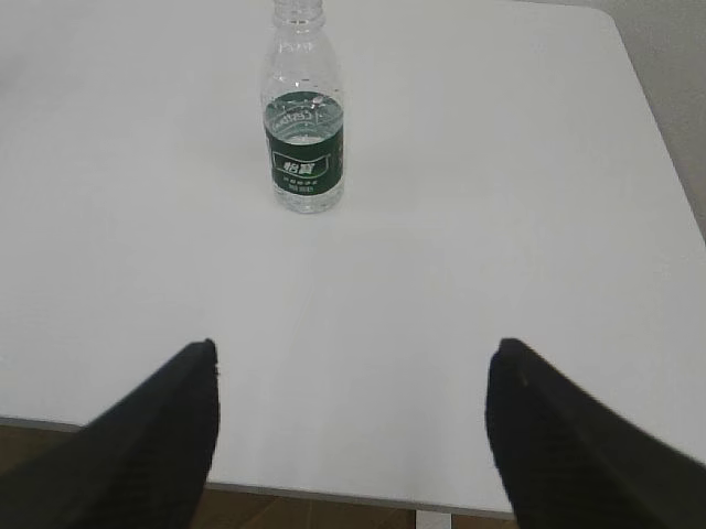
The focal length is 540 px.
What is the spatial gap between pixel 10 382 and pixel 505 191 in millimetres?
400

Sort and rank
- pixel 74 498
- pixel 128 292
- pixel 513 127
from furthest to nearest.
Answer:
pixel 513 127 > pixel 128 292 > pixel 74 498

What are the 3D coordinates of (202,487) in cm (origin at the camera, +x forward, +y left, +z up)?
(10.8, 3.0, -4.8)

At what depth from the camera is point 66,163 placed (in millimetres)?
471

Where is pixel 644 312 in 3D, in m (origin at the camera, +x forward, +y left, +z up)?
(0.408, -0.216, -0.051)

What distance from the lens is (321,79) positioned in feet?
1.217

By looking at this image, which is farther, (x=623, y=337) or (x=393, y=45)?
(x=393, y=45)

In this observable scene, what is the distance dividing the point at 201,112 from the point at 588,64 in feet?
1.366

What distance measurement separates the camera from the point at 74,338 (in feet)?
1.222

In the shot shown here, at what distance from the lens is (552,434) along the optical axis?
8.7cm

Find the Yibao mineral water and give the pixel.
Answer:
[303, 117]

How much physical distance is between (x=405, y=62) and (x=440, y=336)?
32.8 cm

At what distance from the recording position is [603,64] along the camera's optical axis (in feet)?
1.965

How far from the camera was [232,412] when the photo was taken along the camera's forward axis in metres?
0.347

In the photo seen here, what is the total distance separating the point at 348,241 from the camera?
0.436 m

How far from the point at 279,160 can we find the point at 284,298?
105 millimetres

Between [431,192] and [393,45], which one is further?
[393,45]

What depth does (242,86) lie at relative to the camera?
21.47 inches
